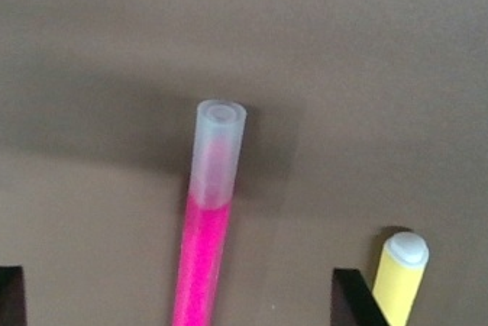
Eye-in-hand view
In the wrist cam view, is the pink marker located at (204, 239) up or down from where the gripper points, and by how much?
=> up 7 mm
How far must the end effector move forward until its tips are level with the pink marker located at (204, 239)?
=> around 38 mm
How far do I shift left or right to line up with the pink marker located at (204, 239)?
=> right 8 mm
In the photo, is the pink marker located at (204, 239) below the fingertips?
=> no
